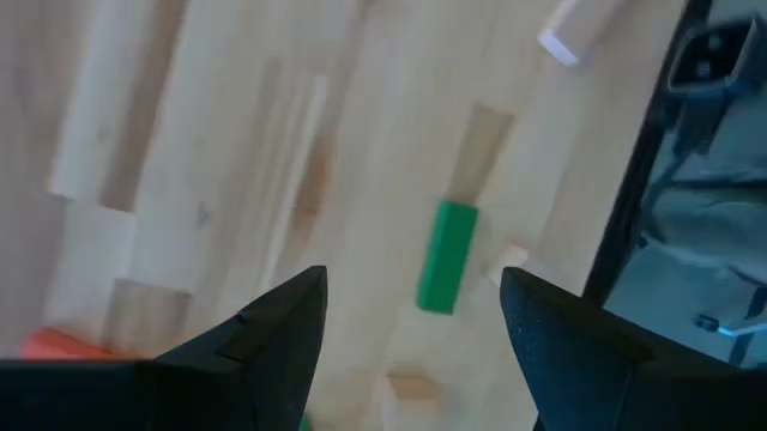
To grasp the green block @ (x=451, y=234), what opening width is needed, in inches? About 1.0 inches.
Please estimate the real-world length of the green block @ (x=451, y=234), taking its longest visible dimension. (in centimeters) Probably 7.6 centimeters.
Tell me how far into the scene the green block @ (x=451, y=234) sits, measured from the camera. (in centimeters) The green block @ (x=451, y=234) sits about 26.1 centimeters away.
